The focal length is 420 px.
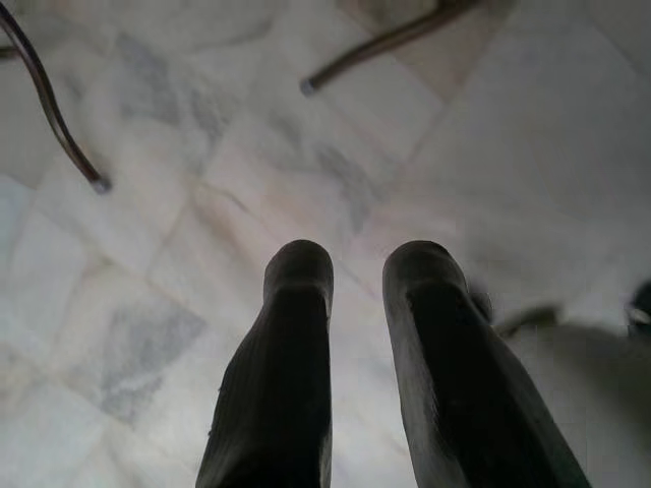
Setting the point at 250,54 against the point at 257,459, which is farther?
the point at 250,54

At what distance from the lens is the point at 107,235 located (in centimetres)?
70.2

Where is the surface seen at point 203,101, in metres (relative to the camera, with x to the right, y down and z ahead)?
(-0.202, -0.230, 0.666)

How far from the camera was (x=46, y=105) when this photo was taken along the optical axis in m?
0.603

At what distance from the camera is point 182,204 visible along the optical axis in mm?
677

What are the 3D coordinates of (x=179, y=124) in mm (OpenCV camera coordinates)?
(-244, -195, 675)

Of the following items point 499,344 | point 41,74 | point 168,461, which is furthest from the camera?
point 168,461

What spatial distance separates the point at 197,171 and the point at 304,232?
0.205 metres

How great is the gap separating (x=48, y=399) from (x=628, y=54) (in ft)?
3.514

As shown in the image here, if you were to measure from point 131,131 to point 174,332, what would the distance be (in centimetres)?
34.4

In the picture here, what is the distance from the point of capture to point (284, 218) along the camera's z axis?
645mm

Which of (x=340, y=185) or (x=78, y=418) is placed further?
(x=78, y=418)

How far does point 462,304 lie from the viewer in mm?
72

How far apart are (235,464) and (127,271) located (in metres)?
0.691

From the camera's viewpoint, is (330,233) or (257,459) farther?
(330,233)

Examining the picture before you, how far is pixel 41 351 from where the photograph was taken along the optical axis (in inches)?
28.62

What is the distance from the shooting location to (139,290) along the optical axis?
2.254ft

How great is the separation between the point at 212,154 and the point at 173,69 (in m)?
0.158

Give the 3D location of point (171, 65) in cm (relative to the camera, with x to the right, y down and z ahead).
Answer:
(-26.0, -29.3, 67.8)

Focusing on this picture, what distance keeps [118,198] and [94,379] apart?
0.314 metres

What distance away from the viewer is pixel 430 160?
0.613 metres

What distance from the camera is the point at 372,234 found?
0.611 m

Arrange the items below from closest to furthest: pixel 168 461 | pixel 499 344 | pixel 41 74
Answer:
pixel 499 344 → pixel 41 74 → pixel 168 461
